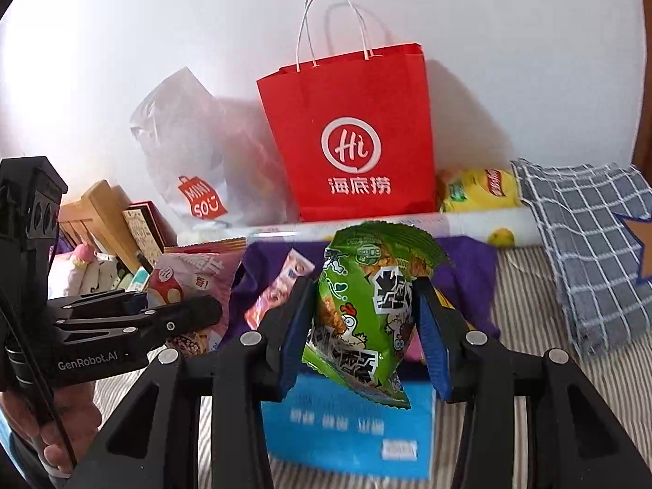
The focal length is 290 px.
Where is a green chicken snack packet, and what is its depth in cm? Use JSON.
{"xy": [363, 323], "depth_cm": 9.7}
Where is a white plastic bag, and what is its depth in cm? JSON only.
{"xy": [216, 175], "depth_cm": 41.1}
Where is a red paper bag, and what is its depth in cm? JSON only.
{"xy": [350, 120], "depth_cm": 36.4}
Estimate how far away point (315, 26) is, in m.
0.379
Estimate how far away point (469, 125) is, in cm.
44.8
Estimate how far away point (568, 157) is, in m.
0.438
